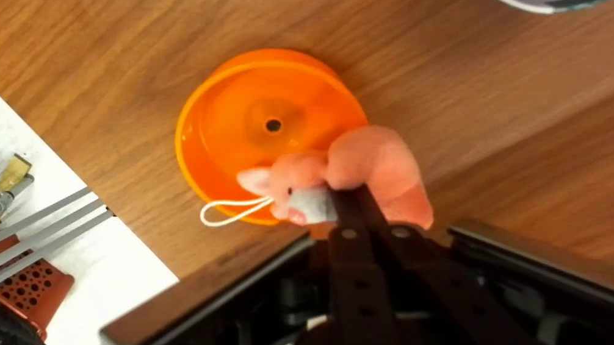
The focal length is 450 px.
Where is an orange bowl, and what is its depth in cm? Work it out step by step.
Pixel: (250, 85)
Opposite edges: (179, 166), (333, 71)
Span in the image = sqrt((333 - 179)**2 + (166 - 71)**2) = 181 px
Actual span ~ 8.4 cm
Distance = focal length * actual span / span in the image = 450 * 8.4 / 181 = 20.9 cm
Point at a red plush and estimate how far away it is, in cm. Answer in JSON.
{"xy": [381, 162], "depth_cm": 16.6}
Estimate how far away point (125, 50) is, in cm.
22.5
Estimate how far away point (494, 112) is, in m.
0.212
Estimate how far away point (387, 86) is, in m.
0.213
